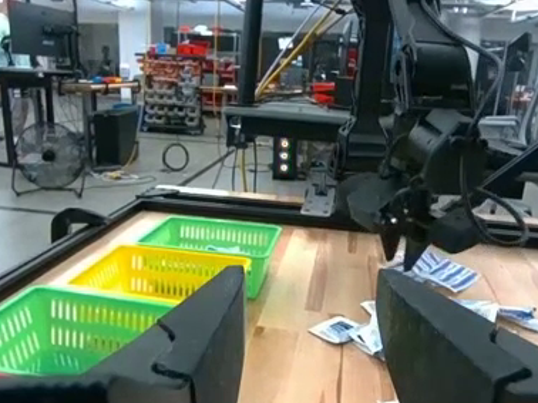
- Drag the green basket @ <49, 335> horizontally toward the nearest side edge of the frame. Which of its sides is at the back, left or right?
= right
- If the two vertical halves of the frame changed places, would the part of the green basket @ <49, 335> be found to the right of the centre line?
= yes
